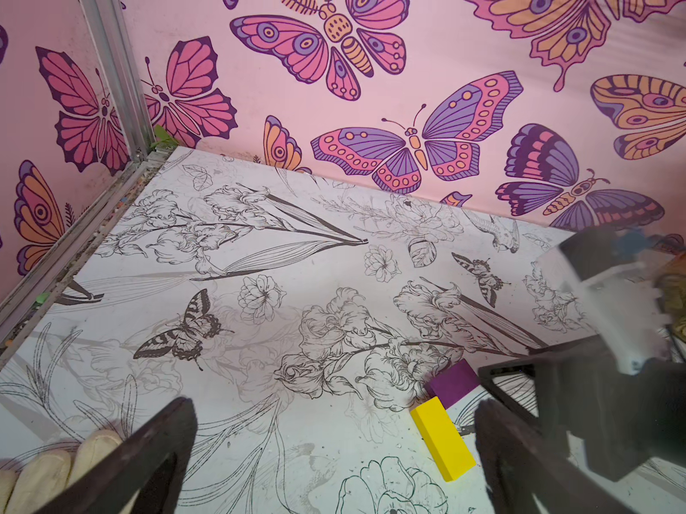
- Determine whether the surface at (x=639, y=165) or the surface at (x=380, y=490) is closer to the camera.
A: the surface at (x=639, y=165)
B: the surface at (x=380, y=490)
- B
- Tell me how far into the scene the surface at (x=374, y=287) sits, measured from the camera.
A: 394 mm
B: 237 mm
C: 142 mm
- A
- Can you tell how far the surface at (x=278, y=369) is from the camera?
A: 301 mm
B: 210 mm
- A
